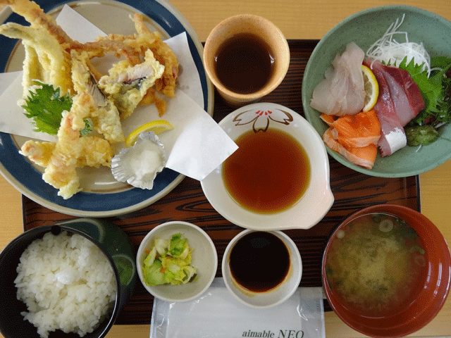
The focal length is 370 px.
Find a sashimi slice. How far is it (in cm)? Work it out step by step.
Position in the image: (387, 115)
Opposite edges: (375, 61), (394, 151)
Span in the image = sqrt((394 - 375)^2 + (151 - 61)^2) = 92 px
Physical span: about 9.2 cm
Depth = focal length * physical span / span in the image = 370 * 9.2 / 92 = 37.0 cm
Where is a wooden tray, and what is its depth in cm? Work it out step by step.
Position in the image: (220, 229)
Opposite edges: (25, 229), (417, 178)
Span in the image = sqrt((417 - 25)^2 + (229 - 178)^2) = 395 px
Physical span: about 41.2 cm
Depth = focal length * physical span / span in the image = 370 * 41.2 / 395 = 38.6 cm
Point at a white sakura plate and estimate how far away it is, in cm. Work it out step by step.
Position in the image: (315, 186)
Opposite edges: (264, 103), (284, 228)
Span in the image = sqrt((284 - 264)^2 + (228 - 103)^2) = 127 px
Physical span: about 11.7 cm
Depth = focal length * physical span / span in the image = 370 * 11.7 / 127 = 34.1 cm
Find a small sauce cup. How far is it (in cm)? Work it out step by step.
Position in the image: (246, 58)
Opposite edges: (232, 105), (257, 15)
Span in the image = sqrt((257 - 232)^2 + (105 - 15)^2) = 93 px
Physical span: about 8.5 cm
Depth = focal length * physical span / span in the image = 370 * 8.5 / 93 = 33.8 cm
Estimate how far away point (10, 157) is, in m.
0.363
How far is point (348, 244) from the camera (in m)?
0.385
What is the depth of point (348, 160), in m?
0.366
